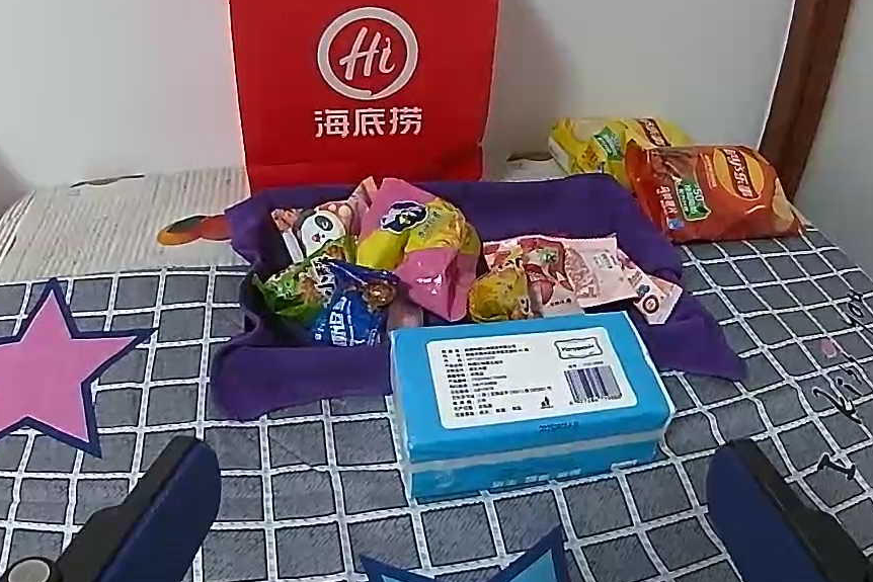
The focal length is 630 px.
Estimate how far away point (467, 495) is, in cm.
34.9
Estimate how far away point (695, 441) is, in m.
0.393
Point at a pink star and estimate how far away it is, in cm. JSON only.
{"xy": [37, 372], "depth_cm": 38.2}
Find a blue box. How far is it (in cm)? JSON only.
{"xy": [499, 405], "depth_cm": 33.7}
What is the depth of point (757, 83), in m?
0.768
